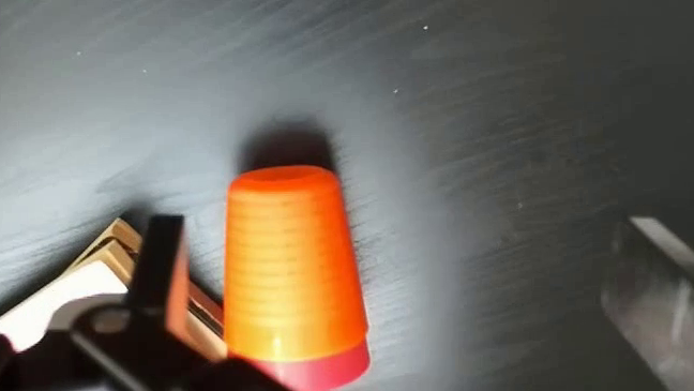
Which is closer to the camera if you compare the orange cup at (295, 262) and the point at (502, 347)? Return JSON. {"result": "orange cup at (295, 262)"}
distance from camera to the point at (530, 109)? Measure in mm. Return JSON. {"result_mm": 434}
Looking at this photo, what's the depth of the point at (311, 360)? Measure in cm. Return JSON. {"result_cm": 38.2}
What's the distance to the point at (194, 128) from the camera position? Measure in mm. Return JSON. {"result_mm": 421}
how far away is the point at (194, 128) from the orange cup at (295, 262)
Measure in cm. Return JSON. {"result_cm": 9.9}
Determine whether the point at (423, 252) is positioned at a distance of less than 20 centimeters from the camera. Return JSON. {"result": false}
